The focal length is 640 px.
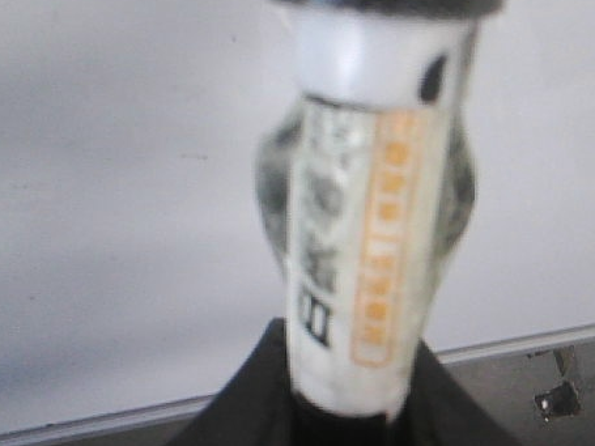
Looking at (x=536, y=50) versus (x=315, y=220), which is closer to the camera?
(x=315, y=220)

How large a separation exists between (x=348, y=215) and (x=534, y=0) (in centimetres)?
12.1

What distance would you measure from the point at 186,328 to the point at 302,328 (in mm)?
175

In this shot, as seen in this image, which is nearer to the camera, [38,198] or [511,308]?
[38,198]

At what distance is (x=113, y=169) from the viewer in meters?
0.188

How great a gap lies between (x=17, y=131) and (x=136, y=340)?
4.25 inches

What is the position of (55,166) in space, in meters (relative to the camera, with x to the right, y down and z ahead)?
(-0.067, -0.016, 0.184)

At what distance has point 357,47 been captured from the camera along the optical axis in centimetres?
7.2

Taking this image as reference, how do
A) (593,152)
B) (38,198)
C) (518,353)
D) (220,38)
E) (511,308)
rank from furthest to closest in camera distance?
(518,353)
(511,308)
(593,152)
(38,198)
(220,38)

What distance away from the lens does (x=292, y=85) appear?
0.577 feet

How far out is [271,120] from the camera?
0.183 meters

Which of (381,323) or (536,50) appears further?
(536,50)

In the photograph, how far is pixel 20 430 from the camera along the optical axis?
0.296 m

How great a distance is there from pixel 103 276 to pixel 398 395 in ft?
0.507

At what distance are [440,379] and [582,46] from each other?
0.129m

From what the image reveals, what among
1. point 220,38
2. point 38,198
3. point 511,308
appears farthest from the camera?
point 511,308

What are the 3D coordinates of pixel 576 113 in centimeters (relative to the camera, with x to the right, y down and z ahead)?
(9.0, -3.5, 20.1)

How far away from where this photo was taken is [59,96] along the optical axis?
167 millimetres

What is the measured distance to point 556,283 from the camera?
0.897ft

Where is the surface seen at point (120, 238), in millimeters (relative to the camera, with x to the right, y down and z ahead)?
(-56, 5, 210)

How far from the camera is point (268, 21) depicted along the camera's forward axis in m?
0.159

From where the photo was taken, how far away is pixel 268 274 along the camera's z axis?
23.8 cm
